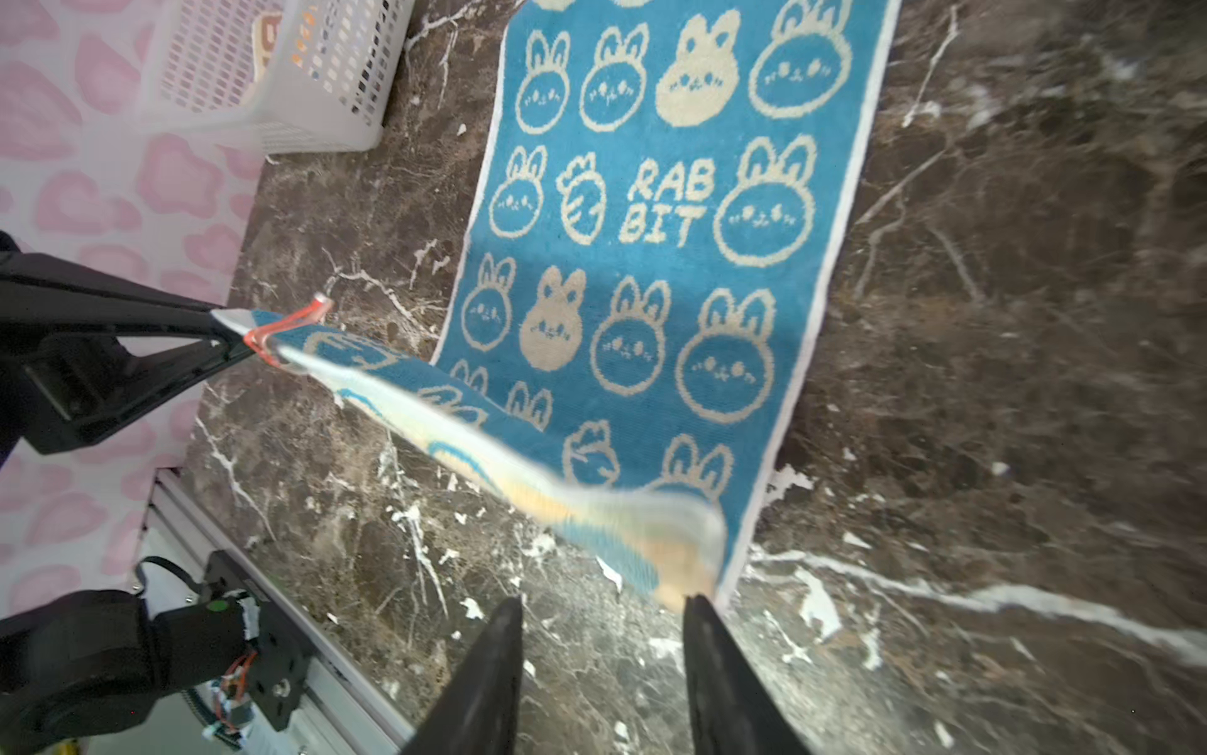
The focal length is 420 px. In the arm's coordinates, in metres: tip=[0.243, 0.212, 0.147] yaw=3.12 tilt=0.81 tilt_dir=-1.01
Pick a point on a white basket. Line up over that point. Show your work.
White basket: pixel (312, 106)
Where the gripper would land: (732, 531)
Gap right in the picture: about -0.302 m
Gap up in the picture: about 0.302 m
Picture right, in the arm's axes = (cos(yaw), sin(yaw)) = (cos(3.12), sin(3.12)) = (-1.000, 0.022)
Picture up, in the arm's axes = (-sin(yaw), cos(yaw)) = (-0.022, -1.000)
Move = gap right * picture right + gap up * picture up = -0.302 * (-1.000, 0.022) + 0.302 * (-0.022, -1.000) = (0.295, -0.309) m
New position = tip + move = (0.243, 0.212) + (0.295, -0.309) = (0.538, -0.097) m
Distance to move = sqrt(0.295^2 + (-0.309)^2) = 0.427 m
Already lined up (within 0.02 m)? 0.427 >= 0.02, so no
